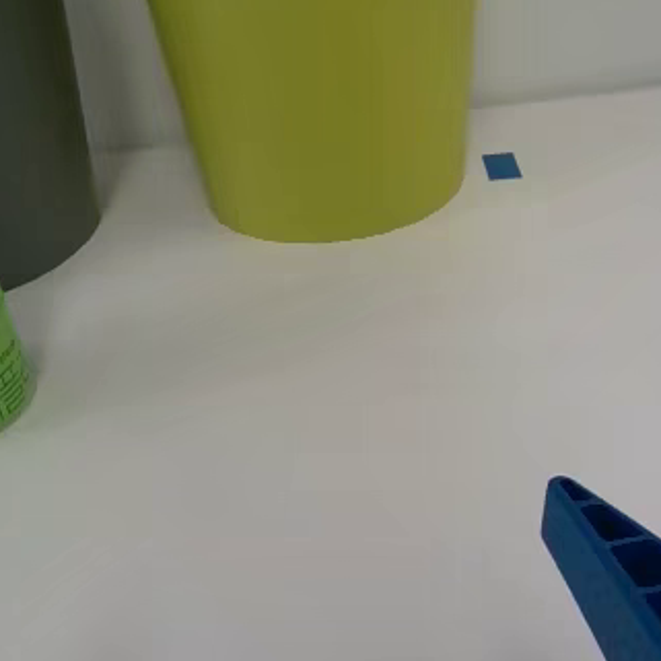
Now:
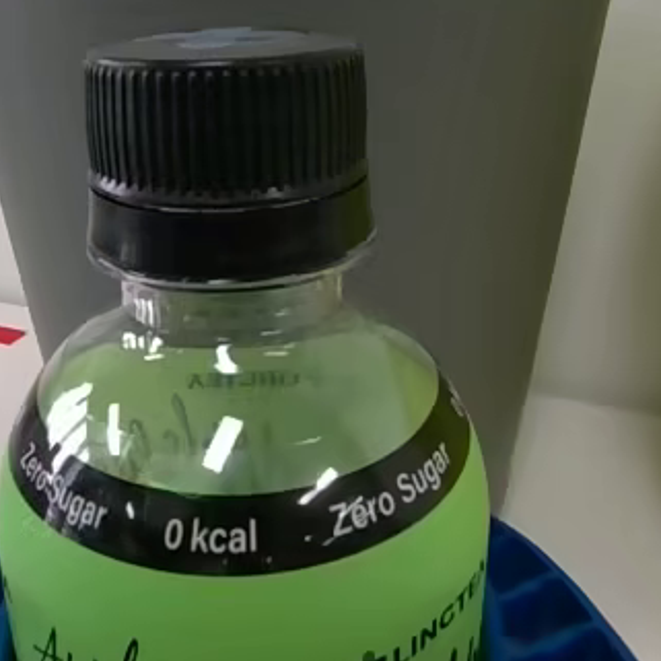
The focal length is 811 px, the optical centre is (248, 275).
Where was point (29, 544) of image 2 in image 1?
out of view
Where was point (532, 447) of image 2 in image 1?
[128, 176]
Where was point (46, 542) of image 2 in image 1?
out of view
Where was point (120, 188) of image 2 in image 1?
out of view
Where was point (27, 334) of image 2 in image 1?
out of view
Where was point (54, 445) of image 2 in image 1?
out of view
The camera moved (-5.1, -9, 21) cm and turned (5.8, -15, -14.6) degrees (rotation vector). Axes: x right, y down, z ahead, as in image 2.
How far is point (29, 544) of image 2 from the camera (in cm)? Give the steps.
In image 1: out of view, so can't triangulate
Depth by eye ≈ 9.1 cm
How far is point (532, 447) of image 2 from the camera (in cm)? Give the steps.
In image 1: (128, 176)
Lens distortion: small
Without the rotation = (128, 176) rotated by (-5.8, 15, 14.6) degrees = (358, 258)
Disparity in y = 258 - 447 = -189 px
Pixels from centre = 258 - 275 = -17 px
Depth = (focal length * move down - pixels from centre * move ahead) / disparity = (811 * (-9) - (-17) * 21) / (-189) = (-7299 - (-357)) / (-189) = -6942 / (-189) = 36.7 cm
